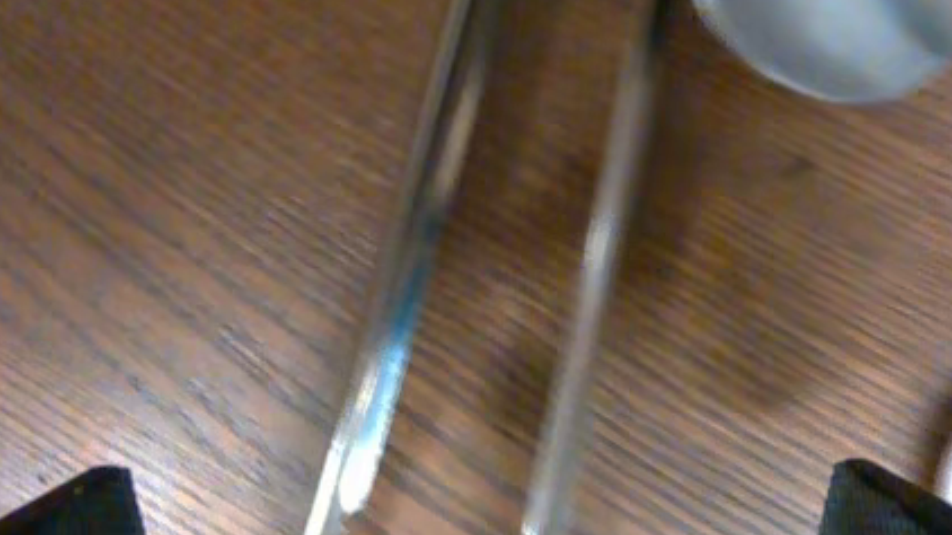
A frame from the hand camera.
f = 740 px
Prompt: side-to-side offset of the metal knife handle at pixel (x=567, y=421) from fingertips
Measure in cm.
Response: right 1.4

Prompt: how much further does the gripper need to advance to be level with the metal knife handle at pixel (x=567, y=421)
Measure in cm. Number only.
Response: 2.5

